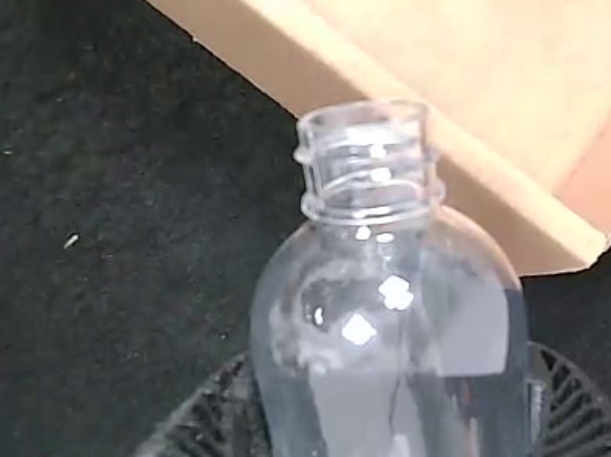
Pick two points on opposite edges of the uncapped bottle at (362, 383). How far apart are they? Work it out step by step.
Physical size ≈ 4.4 cm
Opposite edges: (257, 383), (530, 383)
Size in pixels = 530 − 257 = 273 px
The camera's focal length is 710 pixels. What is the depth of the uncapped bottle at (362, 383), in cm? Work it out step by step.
Distance = focal length × physical size / size in pixels = 710 × 4.4 / 273 = 11.4 cm
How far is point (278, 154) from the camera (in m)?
0.180
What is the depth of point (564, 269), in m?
0.145
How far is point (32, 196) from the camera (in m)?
0.170
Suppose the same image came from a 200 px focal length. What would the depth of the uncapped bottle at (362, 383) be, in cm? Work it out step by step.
Distance = focal length × physical size / size in pixels = 200 × 4.4 / 273 = 3.2 cm
